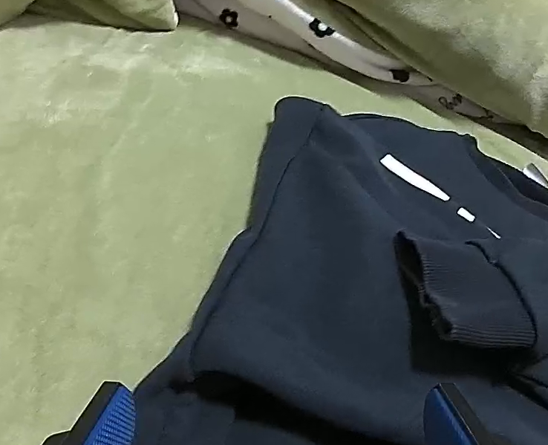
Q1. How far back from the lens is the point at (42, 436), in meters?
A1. 0.160

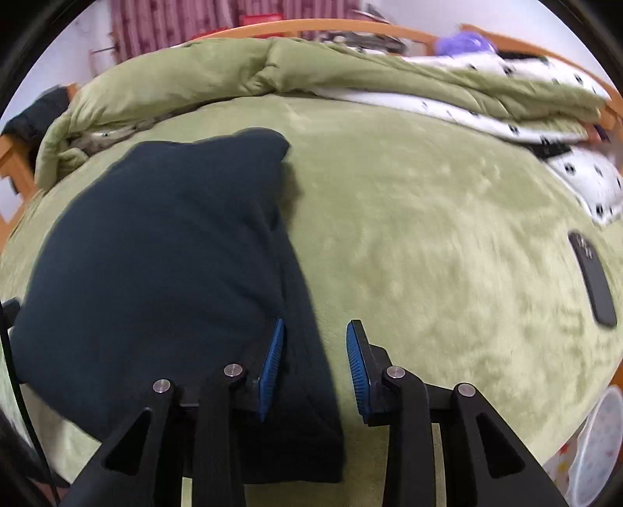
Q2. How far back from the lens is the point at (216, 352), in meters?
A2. 0.100

